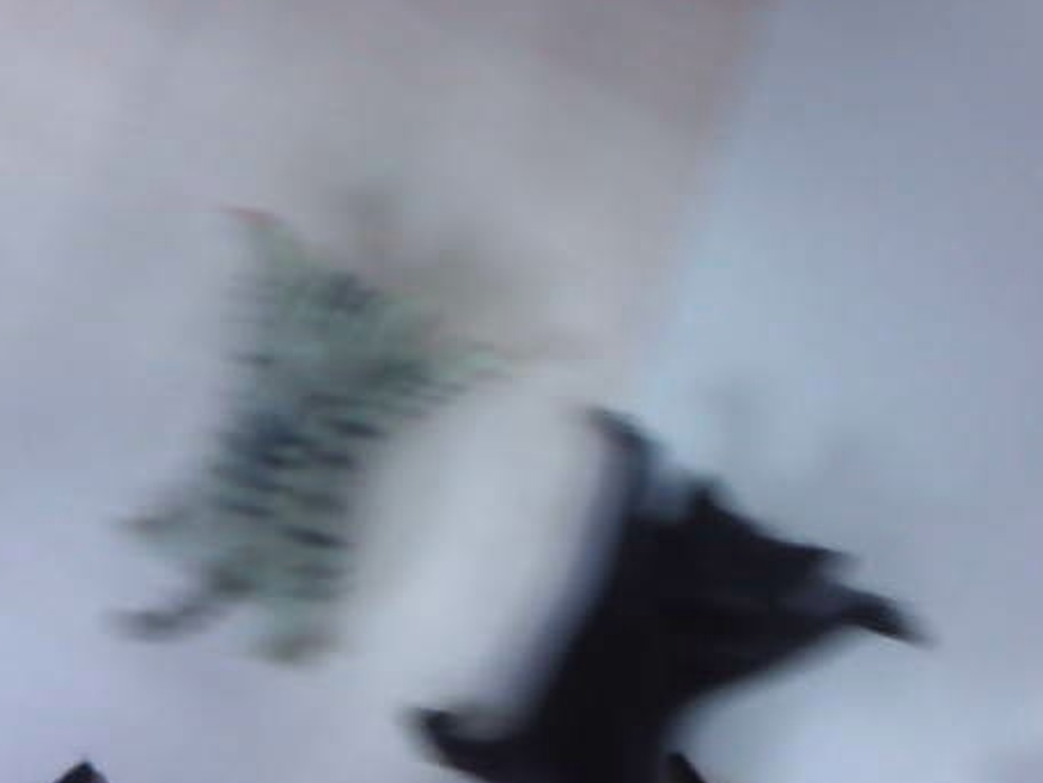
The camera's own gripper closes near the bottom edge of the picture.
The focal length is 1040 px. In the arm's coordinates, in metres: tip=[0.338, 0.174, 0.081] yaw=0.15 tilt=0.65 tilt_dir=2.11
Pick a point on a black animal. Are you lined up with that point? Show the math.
Black animal: at (659, 665)
Going straight down, the gripper lands at: (521, 666)
Error right in the image ≈ 0.019 m
Error up in the image ≈ 0.002 m
Image right, in the arm's axes = (cos(yaw), sin(yaw)) = (cos(0.15), sin(0.15)) = (0.989, 0.149)
Image up, in the arm's axes = (-sin(yaw), cos(yaw)) = (-0.149, 0.989)
Move = error right · image right + error up · image up = 0.019 · (0.989, 0.149) + 0.002 · (-0.149, 0.989) = (0.018, 0.005) m
New position = tip + move = (0.338, 0.174) + (0.018, 0.005) = (0.356, 0.179) m
Length of the move = √(0.018² + 0.005²) = 0.019 m
Lined up (within 0.02 m)? 0.019 < 0.02, so yes
